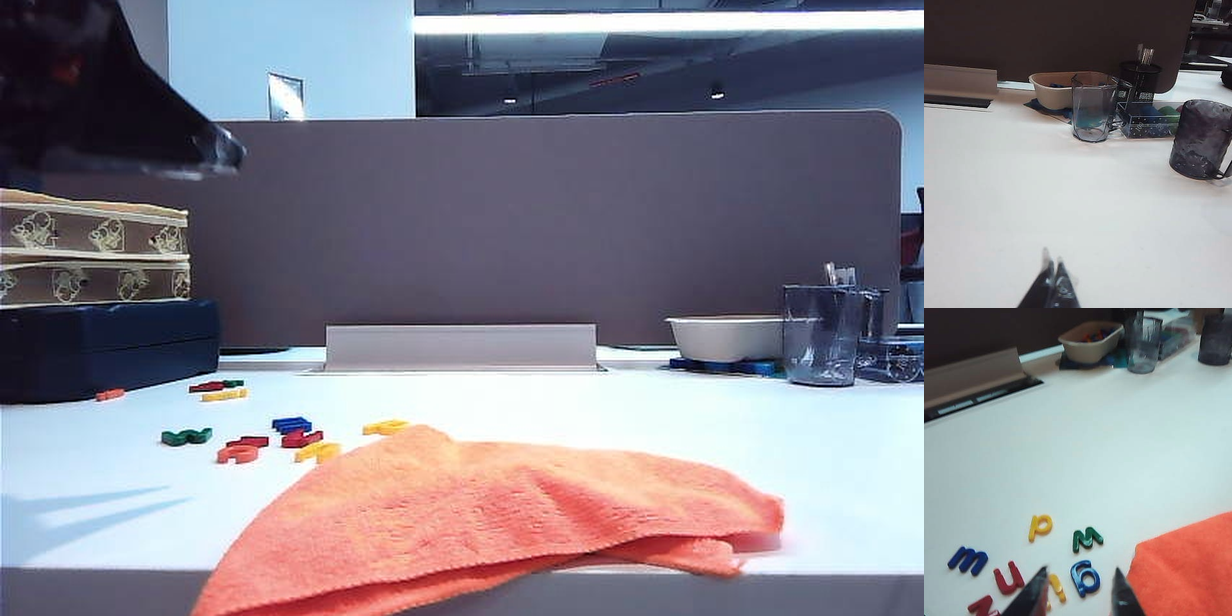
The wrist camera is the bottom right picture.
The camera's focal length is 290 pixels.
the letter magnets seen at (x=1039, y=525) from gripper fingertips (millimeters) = 236
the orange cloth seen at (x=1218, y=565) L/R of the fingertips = right
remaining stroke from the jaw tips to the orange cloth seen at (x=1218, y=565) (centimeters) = 12.0
